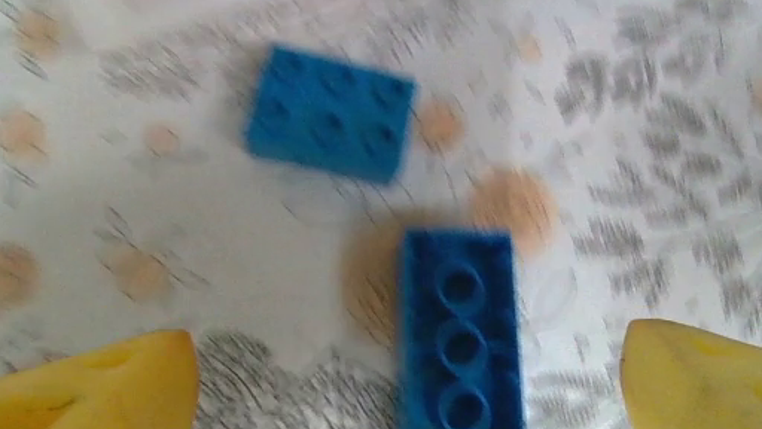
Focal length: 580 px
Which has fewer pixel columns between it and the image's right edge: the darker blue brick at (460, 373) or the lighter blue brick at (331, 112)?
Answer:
the darker blue brick
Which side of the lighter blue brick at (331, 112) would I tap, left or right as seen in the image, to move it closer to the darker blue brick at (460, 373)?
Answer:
left
